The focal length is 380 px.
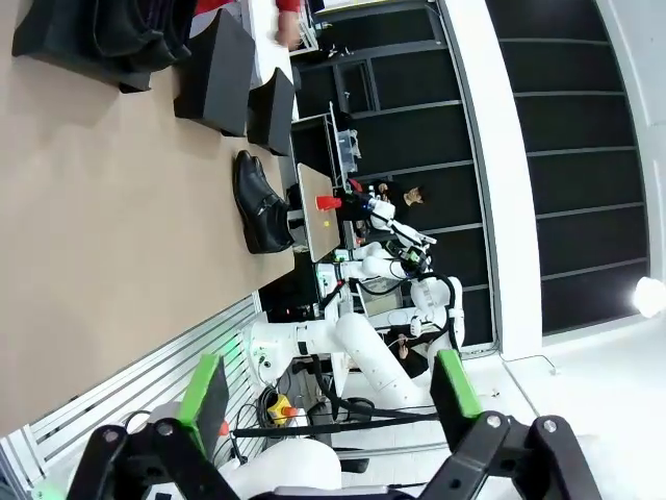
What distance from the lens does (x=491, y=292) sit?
15.564ft

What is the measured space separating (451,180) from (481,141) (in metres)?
0.702

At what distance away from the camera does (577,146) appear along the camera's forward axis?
402.3cm

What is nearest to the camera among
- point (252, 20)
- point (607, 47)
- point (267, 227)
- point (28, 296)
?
point (28, 296)

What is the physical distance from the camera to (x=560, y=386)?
11.029 feet

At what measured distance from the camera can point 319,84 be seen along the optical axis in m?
5.120

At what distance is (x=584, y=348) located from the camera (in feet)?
13.081

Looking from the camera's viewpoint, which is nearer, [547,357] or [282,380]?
[282,380]

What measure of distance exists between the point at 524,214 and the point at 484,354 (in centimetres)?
190.9

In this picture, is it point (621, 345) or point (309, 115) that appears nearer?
point (621, 345)

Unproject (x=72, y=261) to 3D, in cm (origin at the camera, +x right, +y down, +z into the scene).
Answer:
(-31.1, 0.7, 37.6)

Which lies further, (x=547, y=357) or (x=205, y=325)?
(x=547, y=357)

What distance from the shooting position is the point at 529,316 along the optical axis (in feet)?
14.313

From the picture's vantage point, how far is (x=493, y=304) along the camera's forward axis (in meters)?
4.713

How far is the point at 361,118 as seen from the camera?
5003mm

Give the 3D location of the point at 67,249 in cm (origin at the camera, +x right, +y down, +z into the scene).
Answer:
(-31.3, -0.7, 36.9)

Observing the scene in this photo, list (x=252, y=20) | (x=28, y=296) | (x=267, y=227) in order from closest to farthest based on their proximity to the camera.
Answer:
(x=28, y=296), (x=267, y=227), (x=252, y=20)

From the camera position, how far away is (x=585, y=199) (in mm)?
4099

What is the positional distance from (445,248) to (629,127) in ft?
10.510

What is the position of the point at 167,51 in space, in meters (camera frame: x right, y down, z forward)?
(-0.201, -0.247, 0.380)

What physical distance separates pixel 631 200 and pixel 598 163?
717mm

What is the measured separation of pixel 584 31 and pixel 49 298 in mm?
5982

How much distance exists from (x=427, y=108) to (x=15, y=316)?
5194mm
